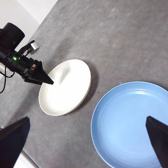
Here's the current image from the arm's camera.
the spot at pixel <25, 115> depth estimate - 57cm.
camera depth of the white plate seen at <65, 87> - 52cm.
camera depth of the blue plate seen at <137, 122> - 35cm.
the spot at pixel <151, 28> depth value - 47cm.
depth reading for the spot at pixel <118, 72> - 45cm.
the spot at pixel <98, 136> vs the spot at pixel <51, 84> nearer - The spot at pixel <98, 136>.
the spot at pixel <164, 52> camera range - 41cm.
